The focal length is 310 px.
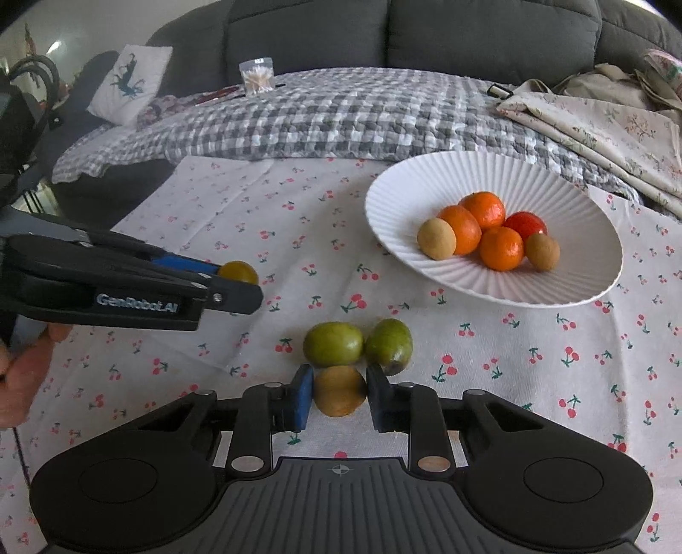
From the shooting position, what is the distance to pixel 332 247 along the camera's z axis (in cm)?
26.1

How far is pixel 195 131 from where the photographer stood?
1.519ft

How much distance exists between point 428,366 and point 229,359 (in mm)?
127

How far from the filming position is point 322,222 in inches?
11.55

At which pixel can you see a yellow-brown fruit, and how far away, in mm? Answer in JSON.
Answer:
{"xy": [339, 390], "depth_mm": 123}

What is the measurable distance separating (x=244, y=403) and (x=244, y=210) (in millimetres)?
289

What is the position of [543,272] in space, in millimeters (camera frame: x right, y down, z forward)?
(147, -16, 198)

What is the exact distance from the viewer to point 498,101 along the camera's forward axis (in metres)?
0.401

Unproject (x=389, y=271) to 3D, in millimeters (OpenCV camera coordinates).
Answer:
(36, -18, 239)

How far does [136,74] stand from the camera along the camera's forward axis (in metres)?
0.840

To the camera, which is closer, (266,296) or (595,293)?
(595,293)

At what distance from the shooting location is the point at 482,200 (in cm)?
22.4

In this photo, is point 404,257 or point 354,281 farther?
point 354,281

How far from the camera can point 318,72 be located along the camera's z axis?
0.696 m

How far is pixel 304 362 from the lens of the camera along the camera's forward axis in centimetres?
19.4

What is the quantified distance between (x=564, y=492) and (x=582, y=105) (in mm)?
590

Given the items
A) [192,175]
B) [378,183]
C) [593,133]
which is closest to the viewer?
[378,183]

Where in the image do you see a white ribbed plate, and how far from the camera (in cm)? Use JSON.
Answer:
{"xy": [567, 191], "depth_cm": 23.6}

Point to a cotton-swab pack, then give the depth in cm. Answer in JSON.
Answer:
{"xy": [256, 76], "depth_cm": 53.3}

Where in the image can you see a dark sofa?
[469,30]

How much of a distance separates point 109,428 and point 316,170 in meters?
0.351
